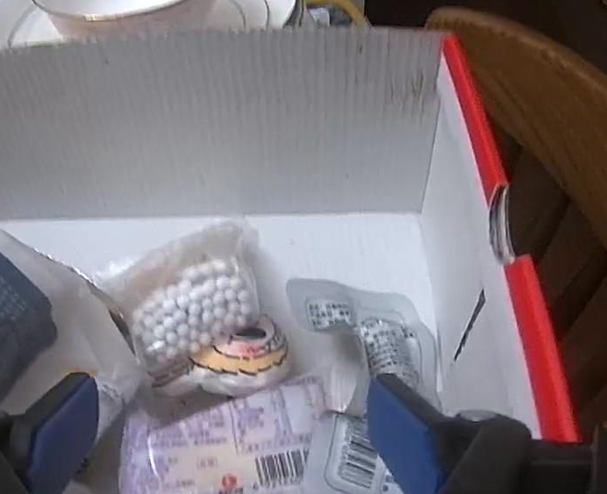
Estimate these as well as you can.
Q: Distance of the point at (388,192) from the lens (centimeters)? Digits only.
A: 32.0
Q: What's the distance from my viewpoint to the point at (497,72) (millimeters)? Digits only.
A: 420
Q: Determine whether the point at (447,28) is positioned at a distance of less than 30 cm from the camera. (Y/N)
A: N
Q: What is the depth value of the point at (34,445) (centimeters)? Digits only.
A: 9.3
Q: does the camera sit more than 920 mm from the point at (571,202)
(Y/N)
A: N
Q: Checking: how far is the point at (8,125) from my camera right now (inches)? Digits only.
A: 11.0
